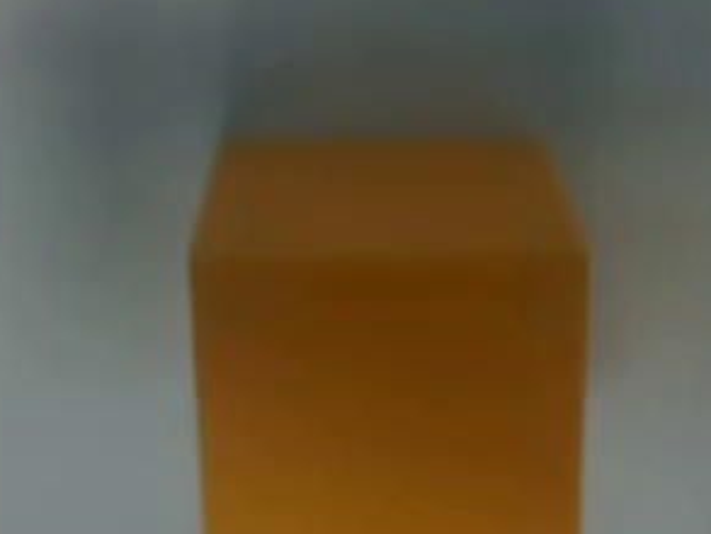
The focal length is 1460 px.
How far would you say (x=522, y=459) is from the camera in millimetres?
151

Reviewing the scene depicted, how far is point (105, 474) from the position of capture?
189mm

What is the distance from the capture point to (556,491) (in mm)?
153

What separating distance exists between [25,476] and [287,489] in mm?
51

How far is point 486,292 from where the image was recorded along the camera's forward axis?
0.145 m

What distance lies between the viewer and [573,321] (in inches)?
5.75

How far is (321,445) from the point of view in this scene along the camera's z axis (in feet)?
0.495

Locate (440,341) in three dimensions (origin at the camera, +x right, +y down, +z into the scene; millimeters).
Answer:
(8, 7, 147)

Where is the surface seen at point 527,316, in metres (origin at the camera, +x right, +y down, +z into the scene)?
(0.017, 0.005, 0.146)

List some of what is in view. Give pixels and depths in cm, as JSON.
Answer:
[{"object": "matte orange cube", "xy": [389, 362], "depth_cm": 14.8}]

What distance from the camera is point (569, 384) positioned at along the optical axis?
148 millimetres

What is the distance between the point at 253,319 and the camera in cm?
14.6
